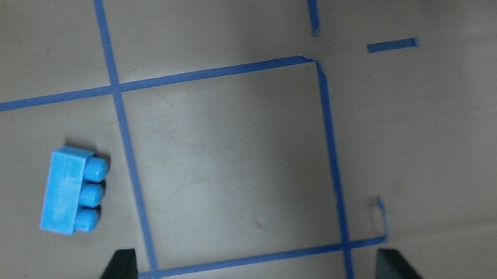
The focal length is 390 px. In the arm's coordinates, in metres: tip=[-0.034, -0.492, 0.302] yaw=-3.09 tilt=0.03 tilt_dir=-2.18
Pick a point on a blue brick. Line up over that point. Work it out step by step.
Blue brick: pixel (74, 194)
Where the gripper would land: (236, 139)
Offset right in the image ≈ -0.186 m
Offset up in the image ≈ -0.054 m
Image right, in the arm's axes = (cos(yaw), sin(yaw)) = (cos(-3.09), sin(-3.09)) = (-0.999, -0.052)
Image up, in the arm's axes = (-sin(yaw), cos(yaw)) = (0.052, -0.999)
Move = offset right × image right + offset up × image up = -0.186 × (-0.999, -0.052) + (-0.054) × (0.052, -0.999) = (0.183, 0.064) m
Goal = tip + move = (-0.034, -0.492) + (0.183, 0.064) = (0.149, -0.428) m
Length of the move = √(0.183² + 0.064²) = 0.194 m
Lined up already (within 0.02 m)? 0.194 ≥ 0.02, so no
